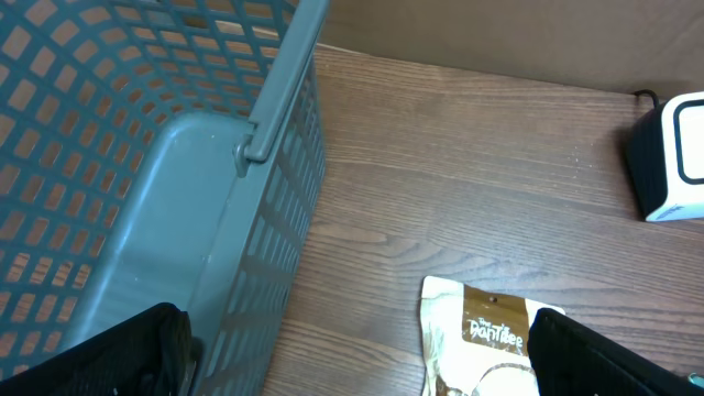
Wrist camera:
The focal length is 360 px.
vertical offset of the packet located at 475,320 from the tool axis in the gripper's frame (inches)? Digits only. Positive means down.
8.0
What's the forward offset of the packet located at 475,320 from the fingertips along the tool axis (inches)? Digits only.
8.1
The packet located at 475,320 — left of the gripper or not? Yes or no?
no
